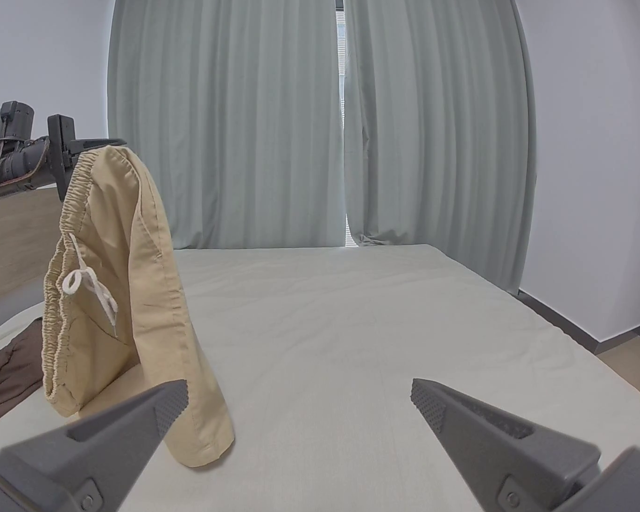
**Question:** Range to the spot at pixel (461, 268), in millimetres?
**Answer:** 1091

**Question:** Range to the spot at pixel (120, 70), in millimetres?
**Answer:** 997

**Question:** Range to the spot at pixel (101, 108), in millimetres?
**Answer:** 1050

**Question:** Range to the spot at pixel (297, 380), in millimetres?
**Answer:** 445

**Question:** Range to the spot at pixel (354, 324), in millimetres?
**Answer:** 649

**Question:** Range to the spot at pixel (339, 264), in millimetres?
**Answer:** 1136

